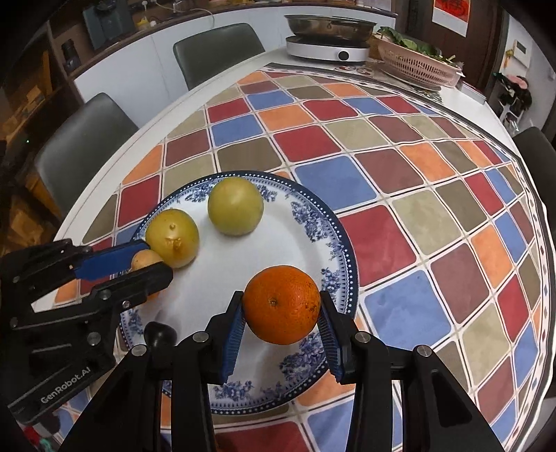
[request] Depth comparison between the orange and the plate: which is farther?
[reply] The plate is further.
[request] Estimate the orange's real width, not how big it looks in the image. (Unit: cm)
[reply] Looks like 3.7 centimeters.
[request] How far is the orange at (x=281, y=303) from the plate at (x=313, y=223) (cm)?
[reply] My estimate is 10.0 centimeters.
